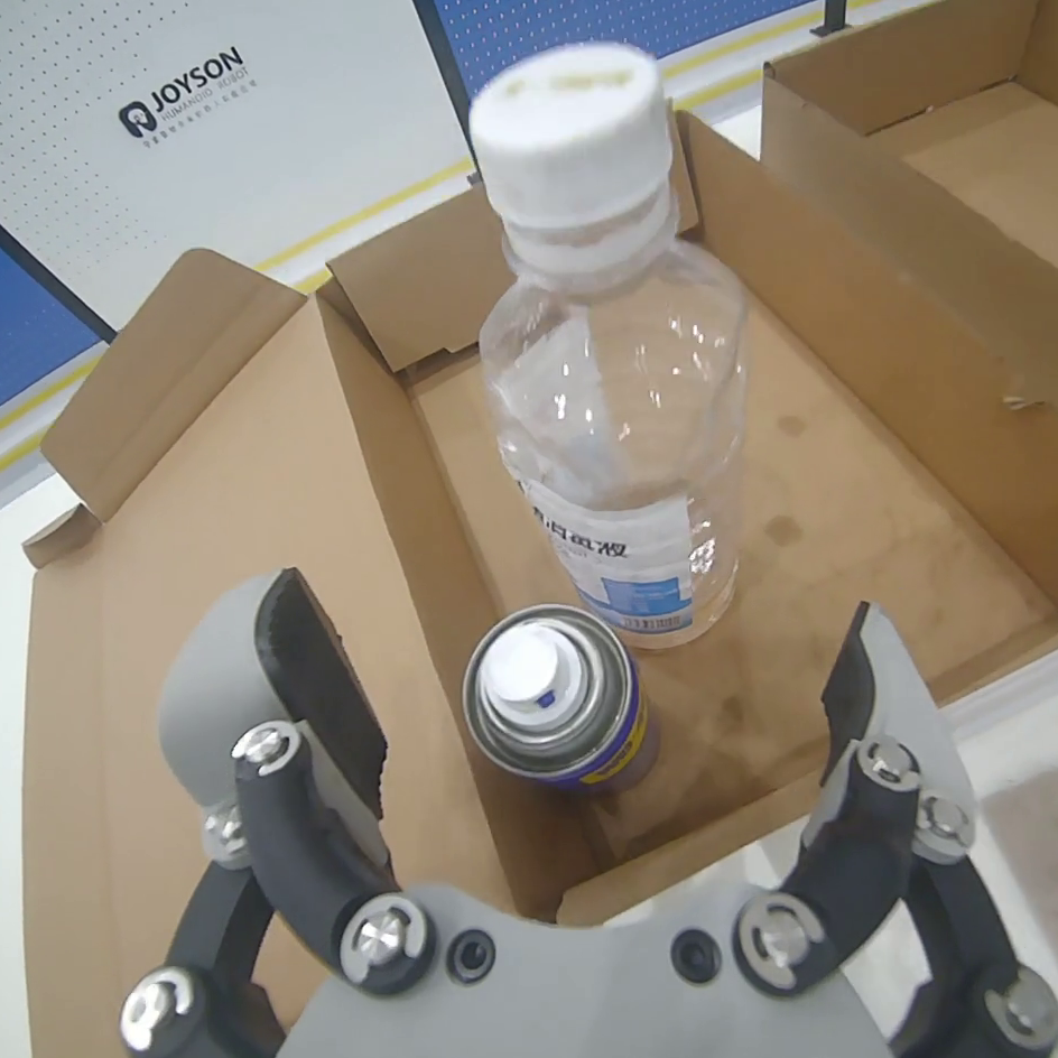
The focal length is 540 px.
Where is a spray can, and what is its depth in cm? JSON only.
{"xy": [560, 707], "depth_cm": 11.8}
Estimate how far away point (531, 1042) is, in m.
0.052
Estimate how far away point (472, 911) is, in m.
0.063
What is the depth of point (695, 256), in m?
0.104
